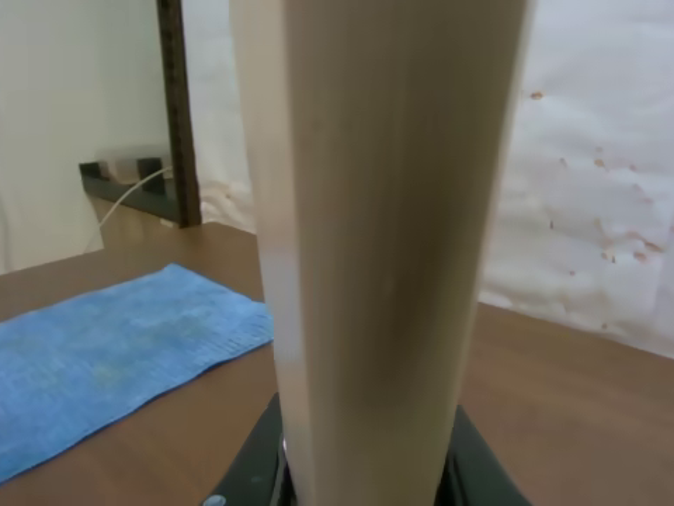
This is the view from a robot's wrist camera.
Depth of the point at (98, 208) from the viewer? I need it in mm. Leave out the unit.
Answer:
1577
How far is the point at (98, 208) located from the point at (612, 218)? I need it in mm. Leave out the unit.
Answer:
1560
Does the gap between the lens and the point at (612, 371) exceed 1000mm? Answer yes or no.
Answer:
No.
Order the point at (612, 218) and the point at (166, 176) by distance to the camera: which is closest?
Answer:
point at (612, 218)
